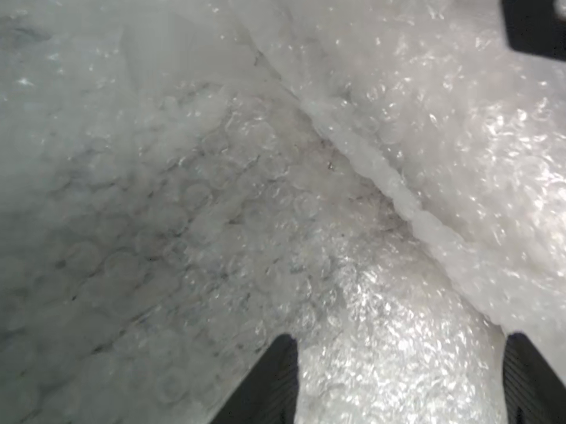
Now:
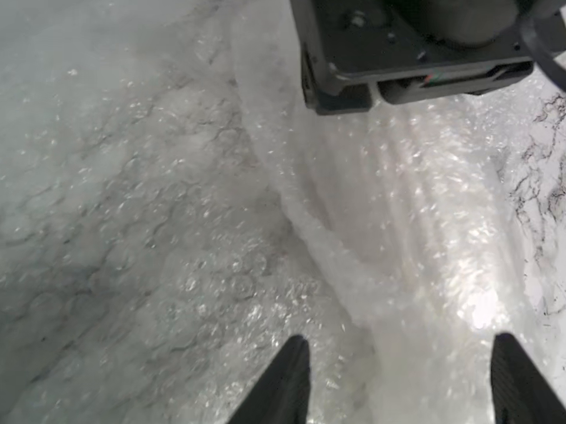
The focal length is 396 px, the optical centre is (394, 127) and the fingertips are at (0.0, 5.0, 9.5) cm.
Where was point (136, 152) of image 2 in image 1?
[232, 111]
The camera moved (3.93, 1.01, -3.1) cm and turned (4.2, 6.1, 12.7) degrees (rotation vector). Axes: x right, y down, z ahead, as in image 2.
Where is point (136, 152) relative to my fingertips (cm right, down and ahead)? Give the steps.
Same point in image 1: (232, 111)
Lens distortion: small
Without the rotation = (232, 111) rotated by (-4.2, -6.1, -12.7) degrees = (184, 183)
Shift in x = 184 - 136 = 48 px
Pixels from centre = 184 - 394 = -210 px
Depth = (focal length × move right - pixels from centre × move ahead) / shift = (396 × 3.93 - (-210) × (-3.1)) / 48 = (1556.28 - 651) / 48 = 905.28 / 48 = 18.9 cm
Right of the camera = (x - centre x) × depth / focal length = (136 - 394) × 18.9 / 396 = -12.3 cm
Down from the camera = (y - centre y) × depth / focal length = (152 - 127) × 18.9 / 396 = 1.2 cm
Offset = (right, down, depth) - fingertips = (-12.3, 1.2, 18.9) - (0.0, 5.0, 9.5) = (-12.3, -3.8, 9.4) cm
Between the fingers? no
